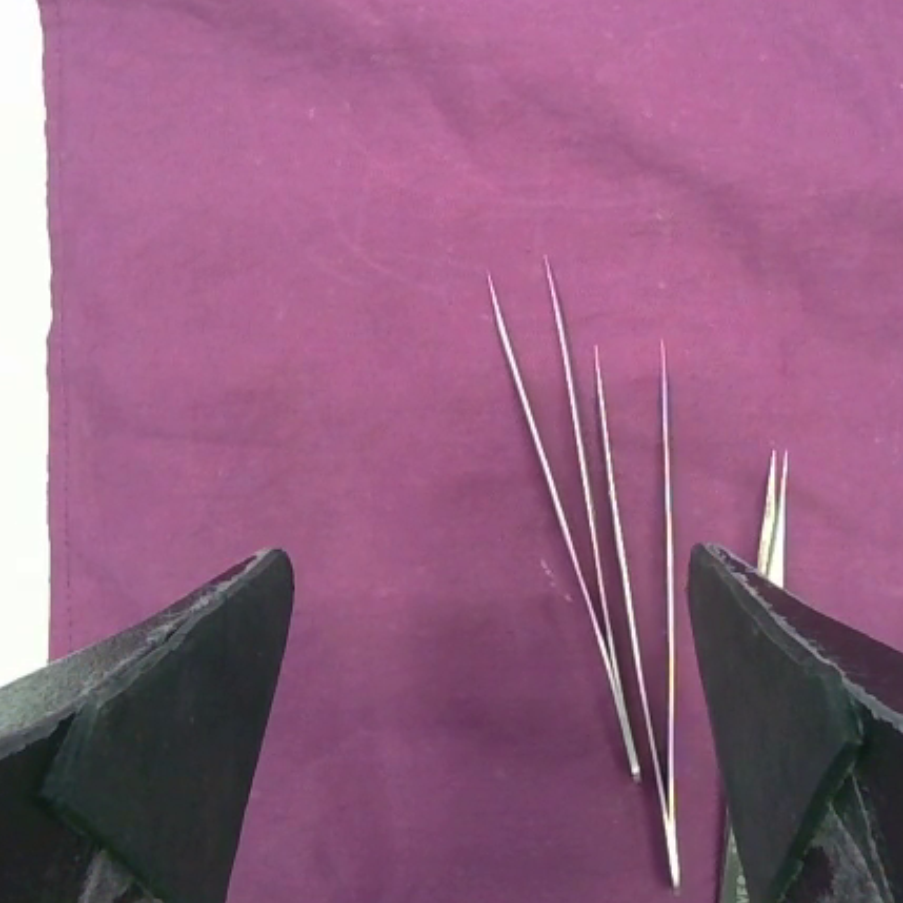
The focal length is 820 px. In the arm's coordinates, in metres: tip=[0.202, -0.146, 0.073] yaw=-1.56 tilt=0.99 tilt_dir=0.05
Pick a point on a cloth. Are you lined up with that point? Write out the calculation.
Cloth: at (377, 171)
Spot straight below the gripper: (513, 561)
Gap right in the image: about -0.038 m
Gap up in the image: about 0.104 m
Image right, in the arm's axes = (cos(yaw), sin(yaw)) = (cos(-1.56), sin(-1.56)) = (0.011, -1.000)
Image up, in the arm's axes = (-sin(yaw), cos(yaw)) = (1.000, 0.011)
Move = gap right * image right + gap up * image up = -0.038 * (0.011, -1.000) + 0.104 * (1.000, 0.011) = (0.104, 0.039) m
Target = tip + move = (0.202, -0.146) + (0.104, 0.039) = (0.306, -0.107) m
Distance to move = sqrt(0.104^2 + 0.039^2) = 0.111 m
Lined up (within 0.02 m)? 0.111 >= 0.02, so no
